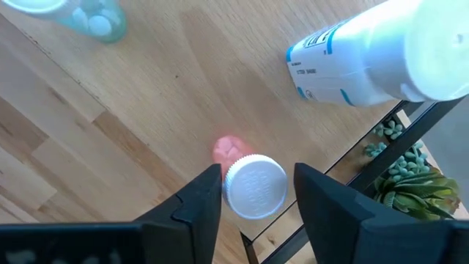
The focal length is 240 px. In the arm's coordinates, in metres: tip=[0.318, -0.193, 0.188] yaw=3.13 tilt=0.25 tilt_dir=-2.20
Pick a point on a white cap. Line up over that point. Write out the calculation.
White cap: at (254, 187)
Going straight down, the gripper lands at: (262, 172)
Offset right in the image ≈ -0.006 m
Offset up in the image ≈ -0.002 m
Image right, in the arm's axes = (cos(yaw), sin(yaw)) = (cos(3.13), sin(3.13)) = (-1.000, 0.012)
Image up, in the arm's axes = (-sin(yaw), cos(yaw)) = (-0.012, -1.000)
Move = offset right × image right + offset up × image up = -0.006 × (-1.000, 0.012) + (-0.002) × (-0.012, -1.000) = (0.006, 0.002) m
Goal = tip + move = (0.318, -0.193) + (0.006, 0.002) = (0.324, -0.191) m
Length of the move = √(0.006² + 0.002²) = 0.006 m
Already lined up (within 0.02 m)? 0.006 < 0.02, so yes
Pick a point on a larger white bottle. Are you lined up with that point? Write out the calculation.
Larger white bottle: at (374, 55)
Going straight down, the gripper lands at: (262, 172)
Offset right in the image ≈ 0.034 m
Offset up in the image ≈ 0.049 m
Image right, in the arm's axes = (cos(yaw), sin(yaw)) = (cos(3.13), sin(3.13)) = (-1.000, 0.012)
Image up, in the arm's axes = (-sin(yaw), cos(yaw)) = (-0.012, -1.000)
Move = offset right × image right + offset up × image up = 0.034 × (-1.000, 0.012) + 0.049 × (-0.012, -1.000) = (-0.035, -0.049) m
Goal = tip + move = (0.318, -0.193) + (-0.035, -0.049) = (0.283, -0.242) m
Length of the move = √((-0.035)² + (-0.049)²) = 0.060 m
Lined up (within 0.02 m)? 0.060 ≥ 0.02, so no
